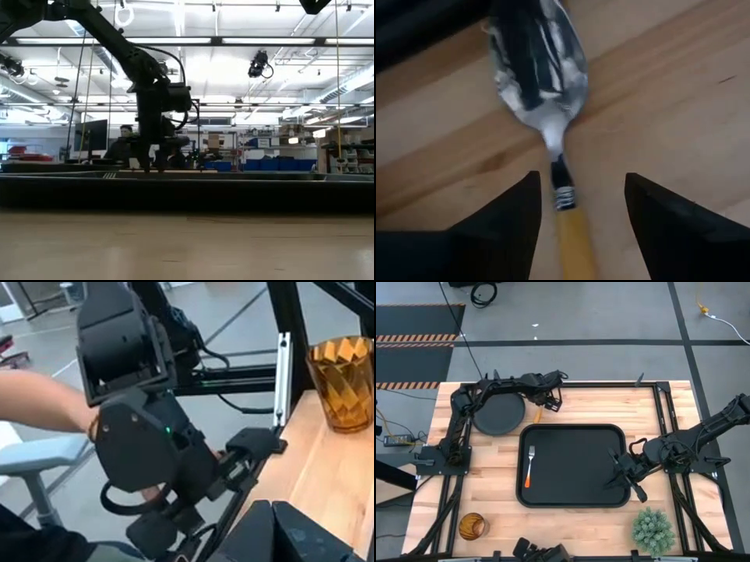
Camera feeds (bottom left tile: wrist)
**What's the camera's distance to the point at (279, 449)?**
22.4 inches

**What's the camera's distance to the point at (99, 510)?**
79.6 inches

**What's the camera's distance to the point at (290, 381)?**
25.4 inches

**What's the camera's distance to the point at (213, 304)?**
170.9 inches

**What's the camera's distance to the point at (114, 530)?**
72.7 inches

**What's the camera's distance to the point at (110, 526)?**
74.0 inches

